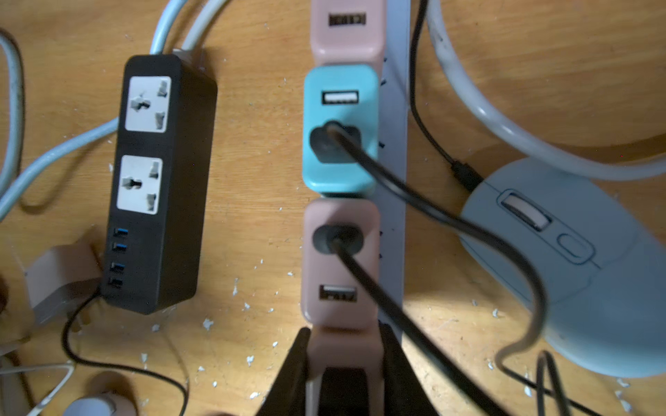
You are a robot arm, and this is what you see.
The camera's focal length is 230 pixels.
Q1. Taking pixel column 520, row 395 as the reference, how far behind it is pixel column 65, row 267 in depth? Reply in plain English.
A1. It's 0.049 metres farther away.

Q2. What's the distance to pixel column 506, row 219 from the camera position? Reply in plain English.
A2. 0.108 metres.

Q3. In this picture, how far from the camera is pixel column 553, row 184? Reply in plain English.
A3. Close to 0.105 metres.

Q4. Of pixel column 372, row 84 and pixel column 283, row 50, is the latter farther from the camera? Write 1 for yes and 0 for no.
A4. 1

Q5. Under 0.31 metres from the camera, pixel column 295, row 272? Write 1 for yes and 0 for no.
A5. 1

